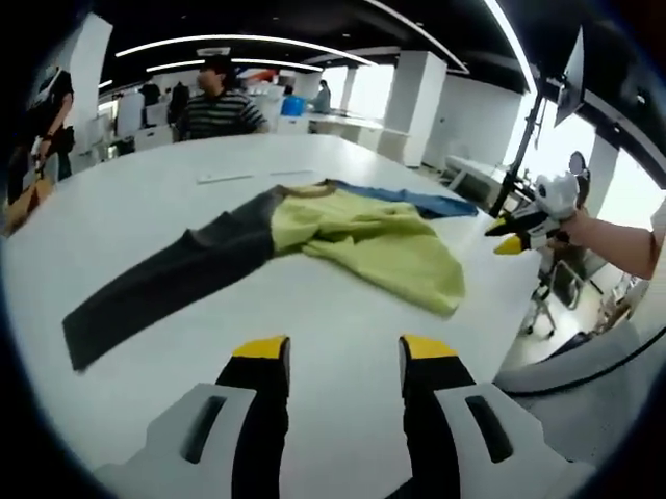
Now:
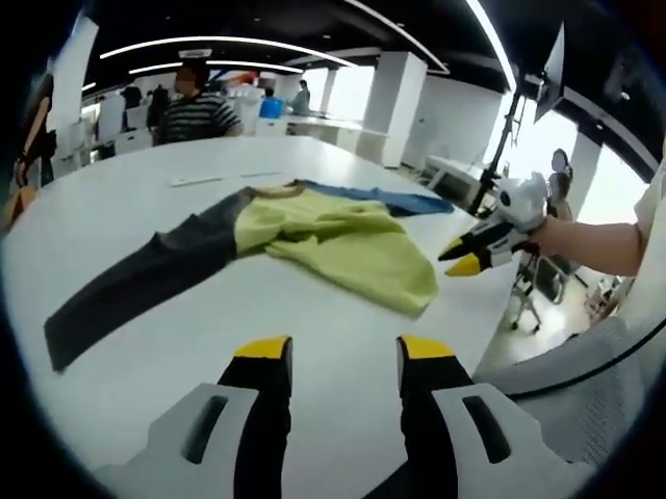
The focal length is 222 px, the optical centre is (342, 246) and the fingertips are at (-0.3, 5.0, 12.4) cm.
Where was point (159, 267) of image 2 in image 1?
[194, 265]
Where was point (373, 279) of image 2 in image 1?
[408, 280]
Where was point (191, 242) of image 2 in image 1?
[226, 240]
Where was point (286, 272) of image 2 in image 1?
[324, 272]
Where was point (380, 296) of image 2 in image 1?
[414, 297]
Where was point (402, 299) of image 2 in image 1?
[435, 300]
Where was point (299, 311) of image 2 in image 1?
[338, 310]
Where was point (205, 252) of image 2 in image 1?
[242, 250]
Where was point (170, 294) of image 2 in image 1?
[207, 291]
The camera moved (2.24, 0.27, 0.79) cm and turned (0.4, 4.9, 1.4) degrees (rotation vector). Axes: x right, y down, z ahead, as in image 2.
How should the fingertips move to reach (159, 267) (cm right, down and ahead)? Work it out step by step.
In image 1: (194, 265)
Lens distortion: too large to triangulate
Depth ≈ 18.0 cm
Right of the camera ≈ -20.0 cm
Down from the camera ≈ 2.4 cm
From the fingertips = (right, down, depth) − fingertips = (-20.0, 2.4, 18.0) − (-0.3, 5.0, 12.4) = (-19.7, -2.6, 5.6) cm
Between the fingers? no
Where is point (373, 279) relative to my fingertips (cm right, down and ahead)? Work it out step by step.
In image 1: (408, 280)
Lens distortion: too large to triangulate
Depth ≈ 26.3 cm
Right of the camera = (x − centre x) × depth ÷ focal length = (373 − 342) × 26.3 ÷ 222 = 3.7 cm
Down from the camera = (y − centre y) × depth ÷ focal length = (279 − 246) × 26.3 ÷ 222 = 3.9 cm
From the fingertips = (right, down, depth) − fingertips = (3.7, 3.9, 26.3) − (-0.3, 5.0, 12.4) = (4.0, -1.1, 13.9) cm
Between the fingers? no
